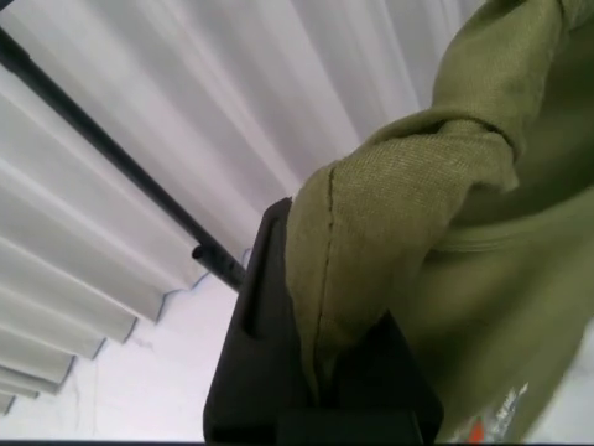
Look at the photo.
**Question:** How far apart are the spot at (x=303, y=50) and the spot at (x=589, y=364) in real space, point to point? In centimeters, please. Reply in plain English.
**Answer:** Looks like 99.0 cm.

**Question:** Give an estimate of the distance between the spot at (x=152, y=157) and the spot at (x=24, y=275). In centimeters, please. Reply in plain English.
**Answer:** It's about 58.9 cm.

**Question:** How far into the scene is the spot at (x=24, y=275), counting from the camera? In centimeters, please. Reply in plain English.
**Answer:** Close to 121.9 cm.

**Question:** Depth to the spot at (x=193, y=150), please. In centimeters, please. Reply in plain English.
**Answer:** Depth: 115.7 cm.

**Question:** Work out how far the spot at (x=303, y=50) is from the camera's viewpoint. In centimeters, please. Reply in plain English.
**Answer:** The spot at (x=303, y=50) sits about 104.6 cm away.

**Question:** Judging by depth only, is the spot at (x=589, y=364) nearer to the viewer than the spot at (x=152, y=157)? Answer yes or no.
**Answer:** Yes.

**Question:** How far from the camera would you say the spot at (x=144, y=288) is? In centimeters, please. Reply in plain English.
**Answer:** Looks like 147.3 cm.

